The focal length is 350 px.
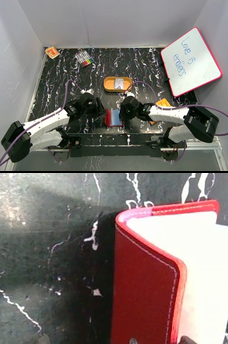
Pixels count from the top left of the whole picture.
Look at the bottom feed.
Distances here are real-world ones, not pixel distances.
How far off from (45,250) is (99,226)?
0.110ft

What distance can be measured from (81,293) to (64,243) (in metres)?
0.033

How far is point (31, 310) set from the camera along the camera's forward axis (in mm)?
182

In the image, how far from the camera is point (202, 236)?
18.6cm

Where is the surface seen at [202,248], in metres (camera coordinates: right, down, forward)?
(0.044, -0.005, 0.172)

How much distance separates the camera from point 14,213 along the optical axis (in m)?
0.161

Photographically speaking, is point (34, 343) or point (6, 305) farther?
point (6, 305)

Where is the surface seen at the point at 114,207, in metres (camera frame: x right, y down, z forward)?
(0.001, -0.027, 0.192)

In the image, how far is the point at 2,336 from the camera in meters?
0.176

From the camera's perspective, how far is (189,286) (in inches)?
5.88

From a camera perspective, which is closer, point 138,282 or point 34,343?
point 34,343

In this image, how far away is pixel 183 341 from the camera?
13.3 cm

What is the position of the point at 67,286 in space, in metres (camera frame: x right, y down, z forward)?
(-0.025, 0.015, 0.190)

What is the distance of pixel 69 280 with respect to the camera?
18.9 centimetres

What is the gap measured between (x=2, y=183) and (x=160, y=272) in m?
0.078

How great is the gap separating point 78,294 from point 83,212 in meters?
0.047

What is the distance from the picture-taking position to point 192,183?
0.220 m

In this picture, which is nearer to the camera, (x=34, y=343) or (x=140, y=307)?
(x=34, y=343)

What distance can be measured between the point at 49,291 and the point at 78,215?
0.043 m

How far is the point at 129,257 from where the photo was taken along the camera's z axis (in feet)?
0.547

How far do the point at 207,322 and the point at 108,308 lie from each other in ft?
0.238
